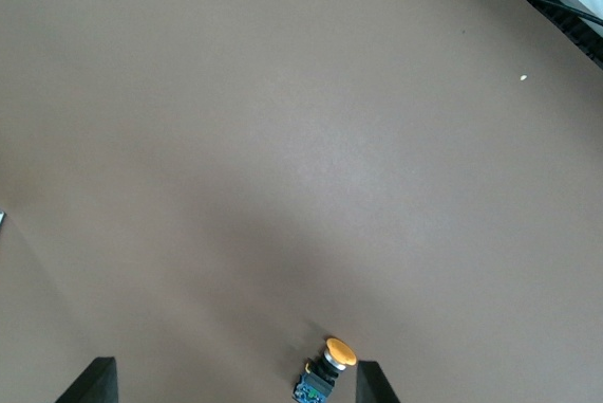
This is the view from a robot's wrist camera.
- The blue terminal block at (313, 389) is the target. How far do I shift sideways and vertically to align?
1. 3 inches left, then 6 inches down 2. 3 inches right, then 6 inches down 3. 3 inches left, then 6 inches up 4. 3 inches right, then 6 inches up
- 2
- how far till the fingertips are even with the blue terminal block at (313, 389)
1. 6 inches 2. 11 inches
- 2
